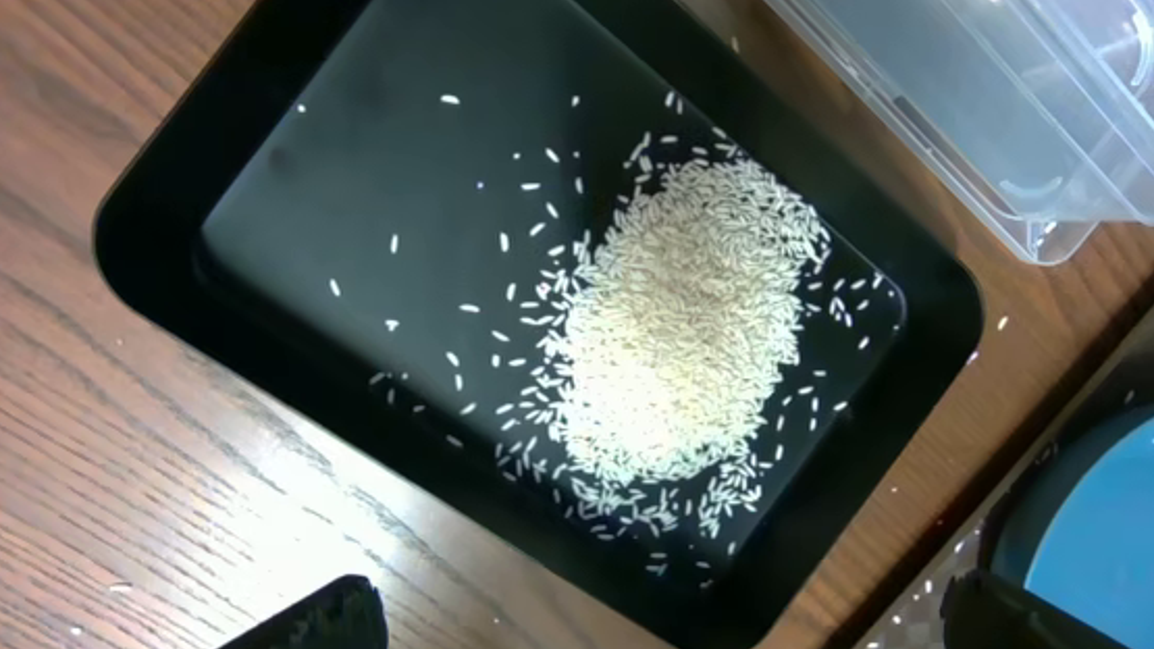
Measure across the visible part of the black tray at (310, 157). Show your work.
Actual span ≈ 27.7 cm
Edge pixels: (227, 44), (893, 460)
Apparent span = √((893 - 227)² + (460 - 44)²) = 785 px
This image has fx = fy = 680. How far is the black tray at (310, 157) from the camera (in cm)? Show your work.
Distance = focal length · actual span / apparent span = 680 · 27.7 / 785 = 24.0 cm
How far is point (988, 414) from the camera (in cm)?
32.3
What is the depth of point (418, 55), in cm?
24.7
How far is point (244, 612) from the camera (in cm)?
26.5
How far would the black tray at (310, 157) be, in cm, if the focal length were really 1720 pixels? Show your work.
Distance = focal length · actual span / apparent span = 1720 · 27.7 / 785 = 60.7 cm
